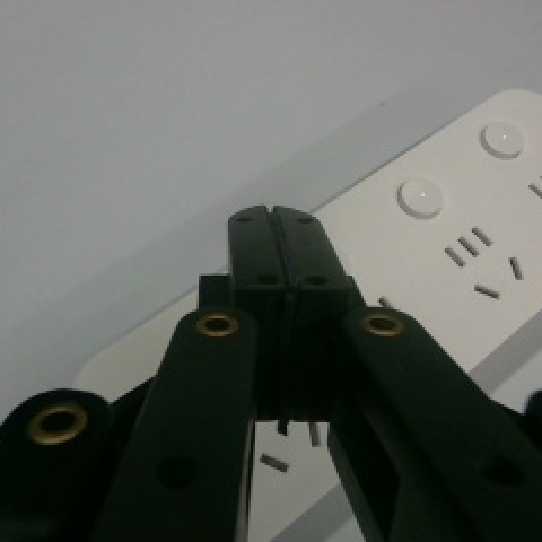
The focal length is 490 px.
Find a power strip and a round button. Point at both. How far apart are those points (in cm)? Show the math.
Power strip: pixel (468, 231), depth ≈ 16.1 cm
Round button: pixel (418, 193), depth ≈ 16.5 cm
Offset in the image plane ≈ 2.0 cm
Depth offset = 16.5 - 16.1 = 0.4 cm
Distance = sqrt(offset in the image plane^2 + depth offset^2) = sqrt(2.0^2 + 0.4^2) = 2.0 cm
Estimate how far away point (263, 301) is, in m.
0.09
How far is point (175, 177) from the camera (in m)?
0.21
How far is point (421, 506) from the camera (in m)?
0.06
